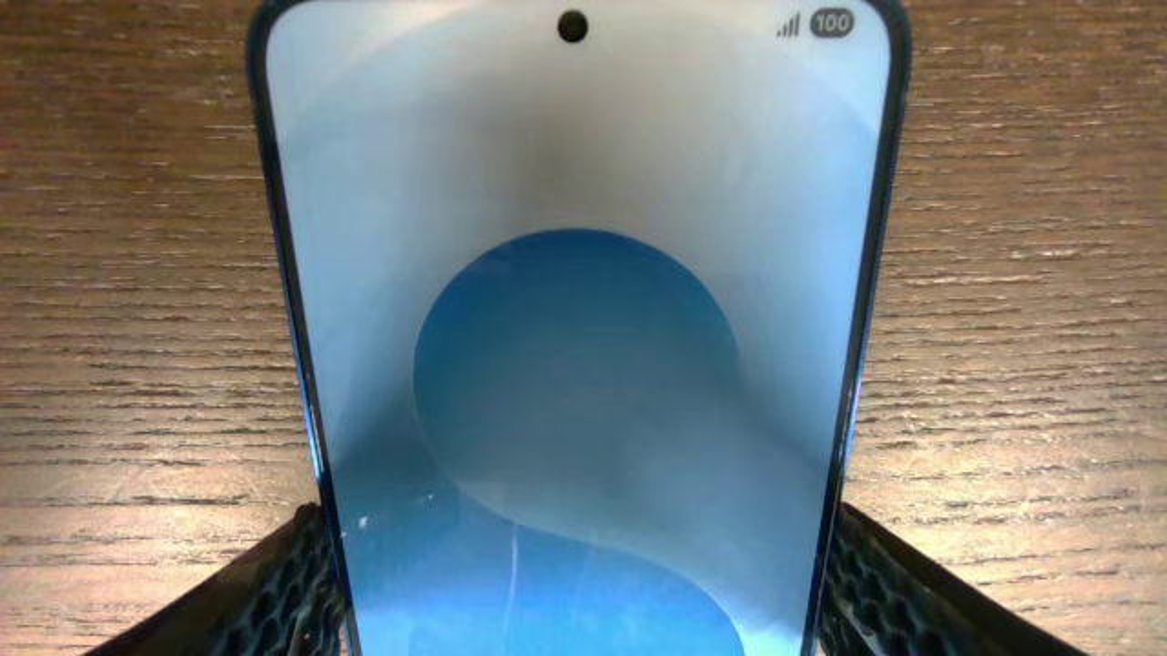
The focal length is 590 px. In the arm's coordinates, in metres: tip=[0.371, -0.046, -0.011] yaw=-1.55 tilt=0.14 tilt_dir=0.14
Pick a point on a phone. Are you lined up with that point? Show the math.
Phone: at (580, 174)
Where the gripper would land: (578, 538)
Error right in the image ≈ 0.000 m
Error up in the image ≈ 0.057 m
Image right, in the arm's axes = (cos(yaw), sin(yaw)) = (cos(-1.55), sin(-1.55)) = (0.021, -1.000)
Image up, in the arm's axes = (-sin(yaw), cos(yaw)) = (1.000, 0.021)
Move = error right · image right + error up · image up = 0.000 · (0.021, -1.000) + 0.057 · (1.000, 0.021) = (0.057, 0.001) m
New position = tip + move = (0.371, -0.046) + (0.057, 0.001) = (0.428, -0.045) m
Distance to move = √(0.057² + 0.001²) = 0.057 m
Lined up (within 0.02 m)? 0.057 ≥ 0.02, so no
